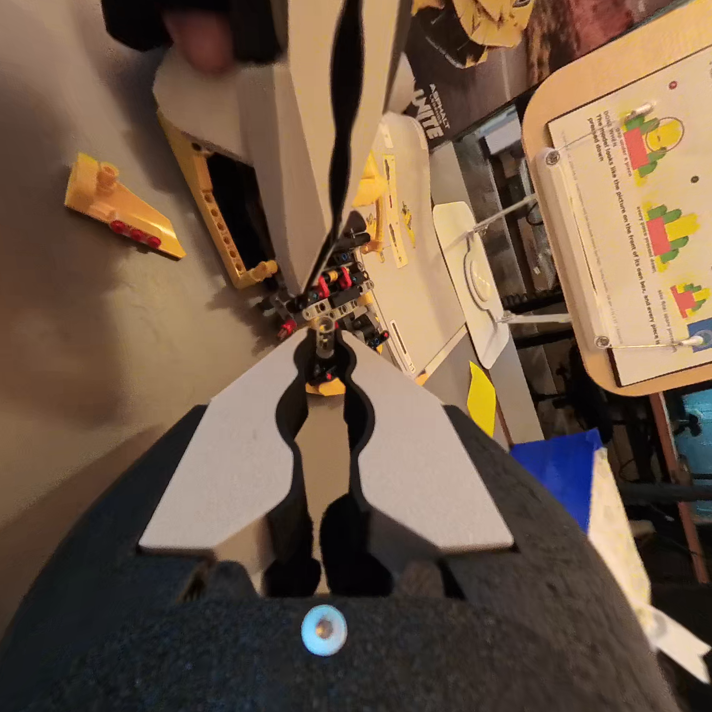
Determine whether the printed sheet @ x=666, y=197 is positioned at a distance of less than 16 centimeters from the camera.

No.

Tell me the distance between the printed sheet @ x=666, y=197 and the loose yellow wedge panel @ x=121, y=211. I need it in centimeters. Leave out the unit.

46.9

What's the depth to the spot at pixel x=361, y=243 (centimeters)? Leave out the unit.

26.3

